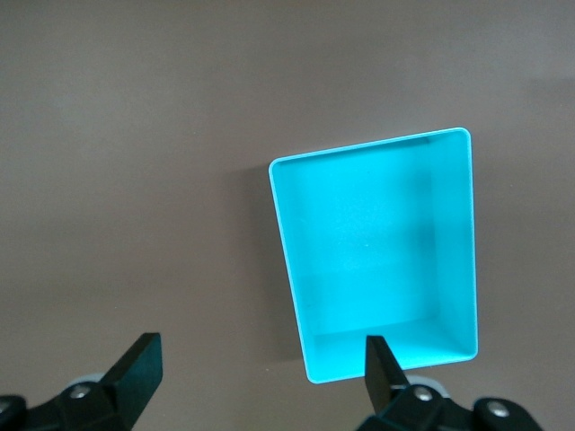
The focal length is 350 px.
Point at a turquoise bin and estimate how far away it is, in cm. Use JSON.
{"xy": [455, 234], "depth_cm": 48.2}
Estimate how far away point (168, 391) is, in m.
0.602
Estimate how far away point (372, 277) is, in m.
0.556
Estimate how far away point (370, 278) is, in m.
0.557
